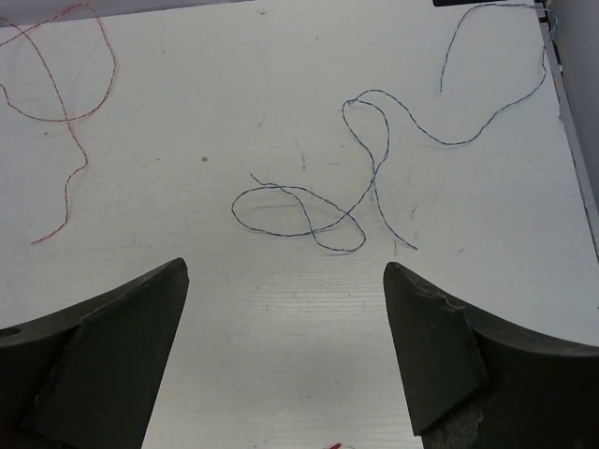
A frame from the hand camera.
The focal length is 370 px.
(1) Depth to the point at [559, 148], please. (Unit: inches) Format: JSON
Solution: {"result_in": 14.9}
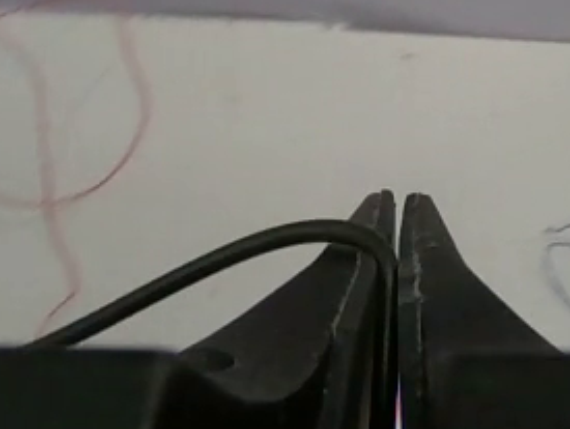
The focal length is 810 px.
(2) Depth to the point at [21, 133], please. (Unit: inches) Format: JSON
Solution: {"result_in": 23.6}
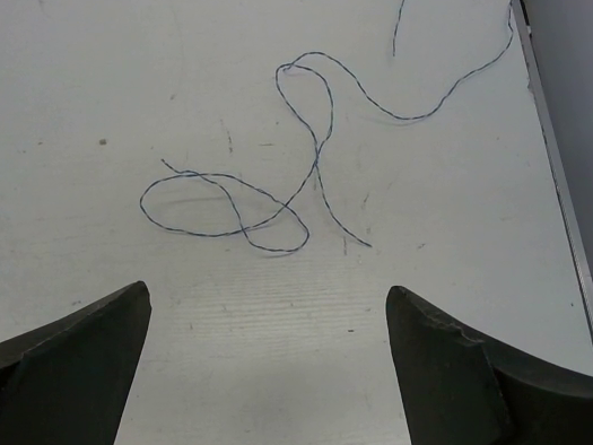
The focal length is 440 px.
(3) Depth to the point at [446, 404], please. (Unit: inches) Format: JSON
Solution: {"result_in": 3.7}
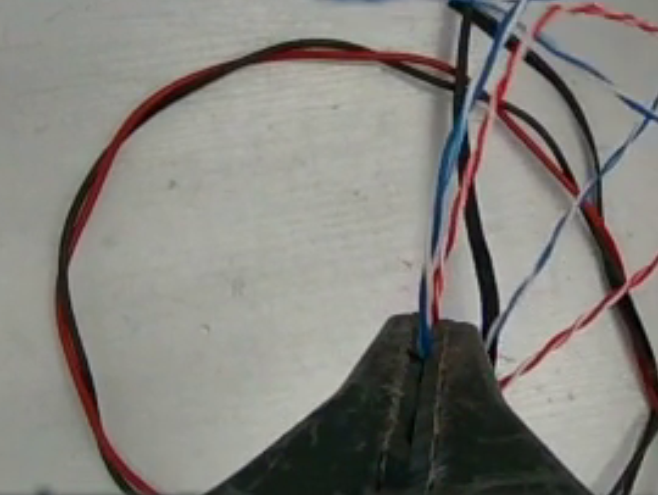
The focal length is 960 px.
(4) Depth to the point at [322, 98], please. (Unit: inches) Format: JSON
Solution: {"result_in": 14.7}
